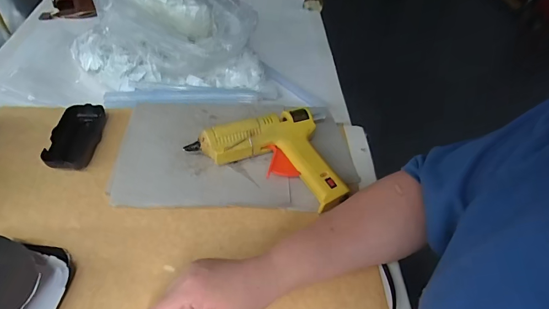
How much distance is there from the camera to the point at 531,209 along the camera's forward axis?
0.218m

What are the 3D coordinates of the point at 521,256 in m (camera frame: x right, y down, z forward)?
(0.160, 0.066, 0.214)

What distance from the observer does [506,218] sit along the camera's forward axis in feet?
0.765

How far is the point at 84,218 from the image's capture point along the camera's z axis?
387mm

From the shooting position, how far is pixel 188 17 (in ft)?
2.165

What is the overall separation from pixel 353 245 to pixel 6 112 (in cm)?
52.4

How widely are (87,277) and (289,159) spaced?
0.877ft

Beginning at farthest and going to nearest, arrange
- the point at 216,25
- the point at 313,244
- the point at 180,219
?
the point at 216,25, the point at 180,219, the point at 313,244

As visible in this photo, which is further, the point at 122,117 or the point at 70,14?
the point at 70,14

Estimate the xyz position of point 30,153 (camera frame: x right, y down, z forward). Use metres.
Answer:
(-0.318, -0.002, 0.430)

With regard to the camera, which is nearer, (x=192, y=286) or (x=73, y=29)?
(x=192, y=286)

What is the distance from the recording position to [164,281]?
34.8cm

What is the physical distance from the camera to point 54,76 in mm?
665

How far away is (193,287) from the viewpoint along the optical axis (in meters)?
0.282

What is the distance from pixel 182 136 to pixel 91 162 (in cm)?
12.4

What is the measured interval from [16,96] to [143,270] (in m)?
0.466

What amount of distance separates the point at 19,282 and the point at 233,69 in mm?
464

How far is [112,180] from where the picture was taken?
0.419 m

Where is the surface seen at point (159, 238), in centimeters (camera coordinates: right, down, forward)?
(-13.2, 9.6, 37.9)

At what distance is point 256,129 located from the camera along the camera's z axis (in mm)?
445

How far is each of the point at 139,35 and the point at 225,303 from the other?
50.8 centimetres

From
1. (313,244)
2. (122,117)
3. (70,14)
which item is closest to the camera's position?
(313,244)

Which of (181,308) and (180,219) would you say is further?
(180,219)
